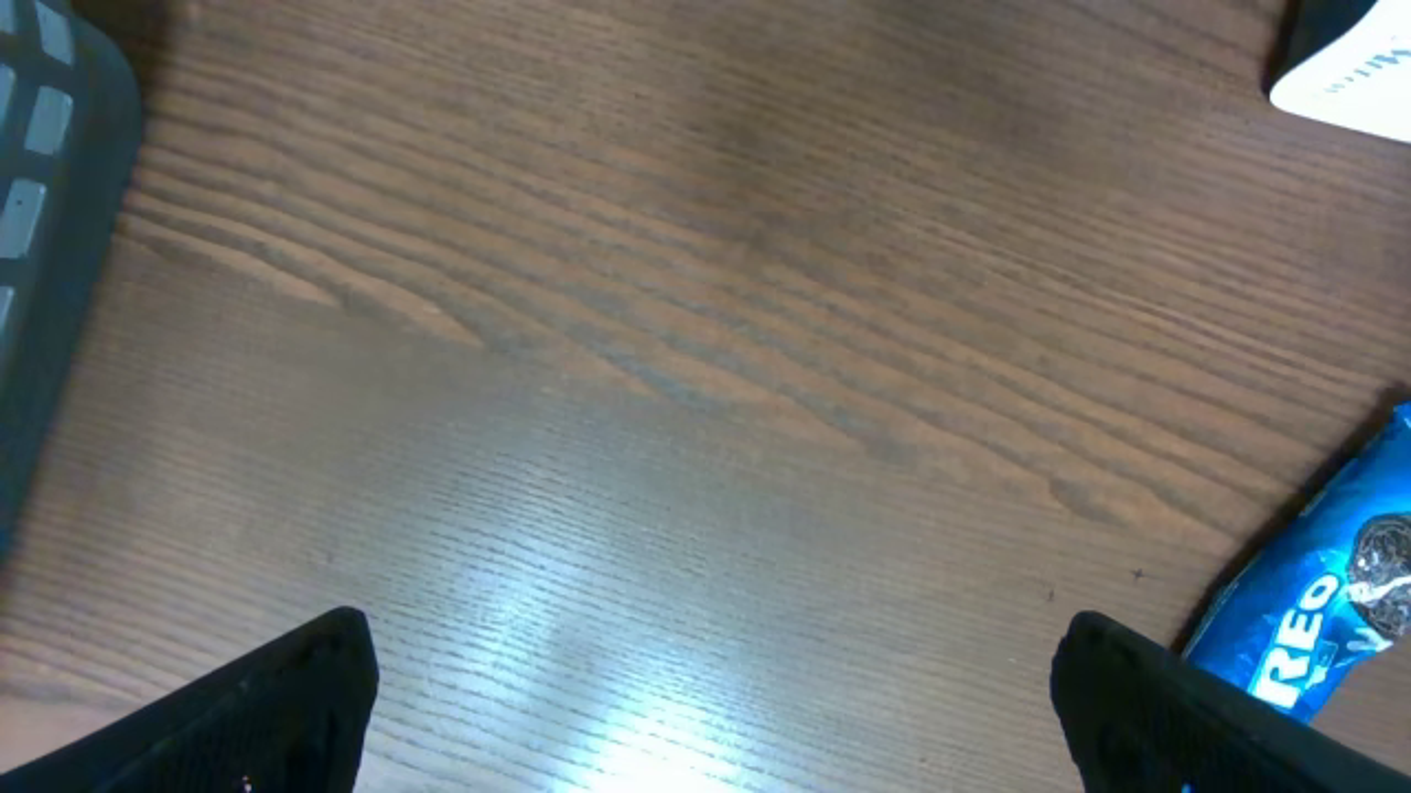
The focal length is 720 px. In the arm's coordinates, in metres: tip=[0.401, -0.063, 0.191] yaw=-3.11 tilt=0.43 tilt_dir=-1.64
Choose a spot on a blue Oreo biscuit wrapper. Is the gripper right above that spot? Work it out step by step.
Blue Oreo biscuit wrapper: pixel (1310, 613)
Spot straight below the gripper: (686, 464)
Gap right in the image ≈ 0.244 m
Gap up in the image ≈ -0.055 m
Image right, in the arm's axes = (cos(yaw), sin(yaw)) = (cos(-3.11), sin(-3.11)) = (-1.000, -0.032)
Image up, in the arm's axes = (-sin(yaw), cos(yaw)) = (0.032, -1.000)
Move = gap right * image right + gap up * image up = 0.244 * (-1.000, -0.032) + (-0.055) * (0.032, -1.000) = (-0.246, 0.047) m
Goal = tip + move = (0.401, -0.063) + (-0.246, 0.047) = (0.155, -0.016) m
Length of the move = sqrt((-0.246)^2 + 0.047^2) = 0.250 m
Lined up (within 0.02 m)? 0.250 >= 0.02, so no
